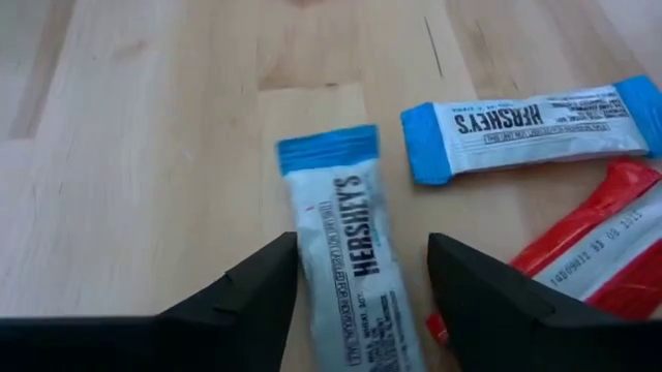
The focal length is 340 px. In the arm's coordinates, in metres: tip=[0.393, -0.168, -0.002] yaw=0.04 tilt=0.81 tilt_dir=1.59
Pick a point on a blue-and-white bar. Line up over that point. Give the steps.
Blue-and-white bar: pixel (352, 248)
Going straight down, the gripper lands at: (364, 247)
Gap right in the image: about -0.005 m
Gap up in the image: about -0.004 m
Image right, in the arm's axes = (cos(yaw), sin(yaw)) = (cos(0.04), sin(0.04)) = (0.999, 0.040)
Image up, in the arm's axes = (-sin(yaw), cos(yaw)) = (-0.040, 0.999)
Move = gap right * image right + gap up * image up = -0.005 * (0.999, 0.040) + (-0.004) * (-0.040, 0.999) = (-0.005, -0.004) m
Goal = tip + move = (0.393, -0.168) + (-0.005, -0.004) = (0.388, -0.172) m
Length of the move = sqrt((-0.005)^2 + (-0.004)^2) = 0.006 m
Already lined up (within 0.02 m)? 0.006 < 0.02, so yes
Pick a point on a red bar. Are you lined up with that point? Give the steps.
Red bar: pixel (594, 243)
Going straight down, the gripper lands at: (364, 247)
Gap right in the image: about 0.064 m
Gap up in the image: about -0.004 m
Image right, in the arm's axes = (cos(yaw), sin(yaw)) = (cos(0.04), sin(0.04)) = (0.999, 0.040)
Image up, in the arm's axes = (-sin(yaw), cos(yaw)) = (-0.040, 0.999)
Move = gap right * image right + gap up * image up = 0.064 * (0.999, 0.040) + (-0.004) * (-0.040, 0.999) = (0.064, -0.001) m
Goal = tip + move = (0.393, -0.168) + (0.064, -0.001) = (0.457, -0.169) m
Length of the move = sqrt(0.064^2 + (-0.001)^2) = 0.064 m
Lined up (within 0.02 m)? 0.064 >= 0.02, so no
